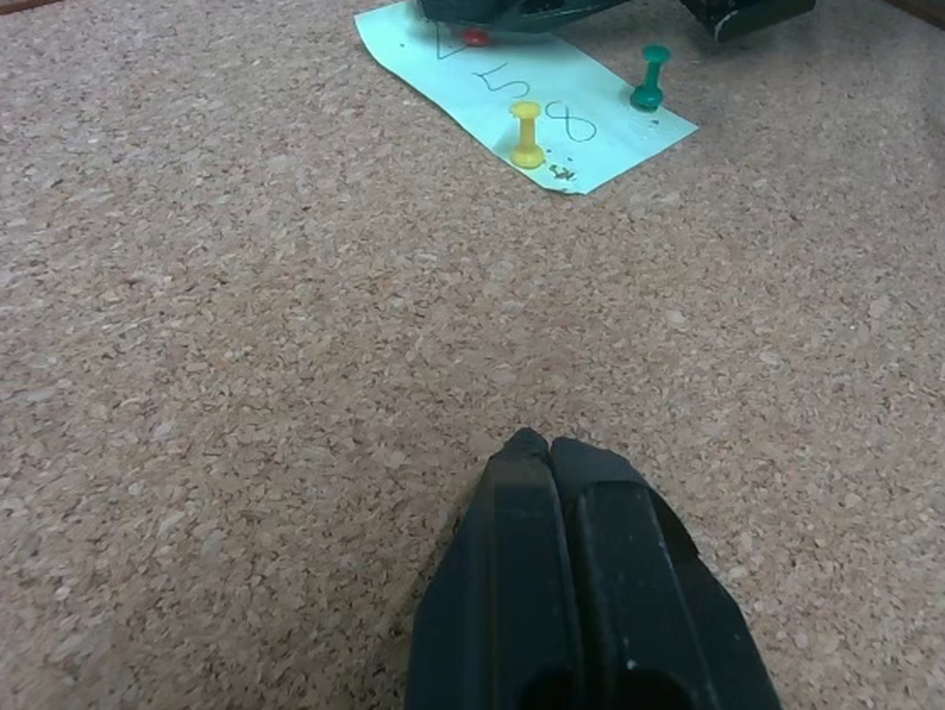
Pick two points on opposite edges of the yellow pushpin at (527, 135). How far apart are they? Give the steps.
Physical span ≈ 1.4 cm
Opposite edges: (527, 100), (527, 168)
Apparent span = 168 − 100 = 68 px
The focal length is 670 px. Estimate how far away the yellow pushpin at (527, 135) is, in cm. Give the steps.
Depth = focal length × physical span / apparent span = 670 × 1.4 / 68 = 13.8 cm
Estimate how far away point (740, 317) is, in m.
0.13
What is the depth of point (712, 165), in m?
0.16
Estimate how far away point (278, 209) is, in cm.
13.0
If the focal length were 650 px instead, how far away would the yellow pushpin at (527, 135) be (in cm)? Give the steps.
Depth = focal length × physical span / apparent span = 650 × 1.4 / 68 = 13.4 cm
